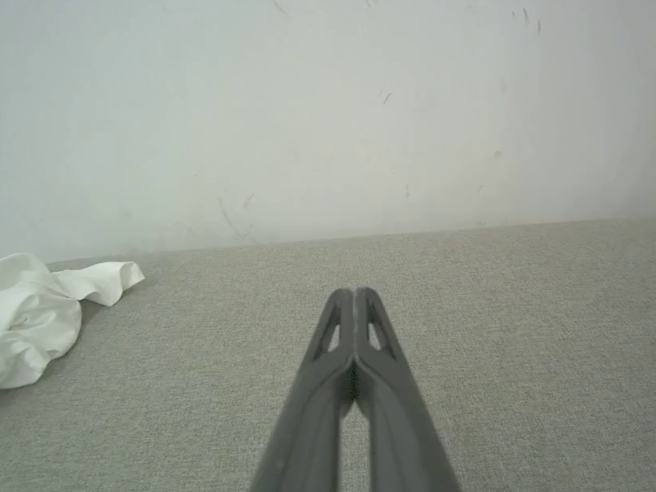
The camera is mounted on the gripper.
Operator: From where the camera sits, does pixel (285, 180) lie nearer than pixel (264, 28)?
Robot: no
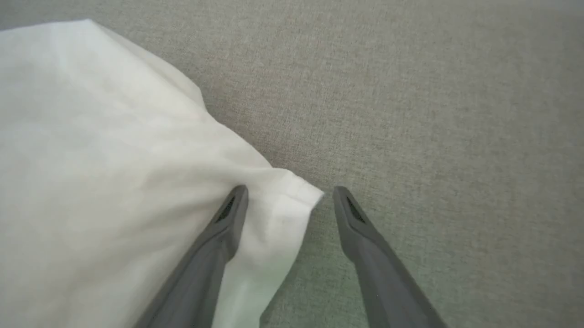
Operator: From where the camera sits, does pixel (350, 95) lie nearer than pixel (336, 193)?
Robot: no
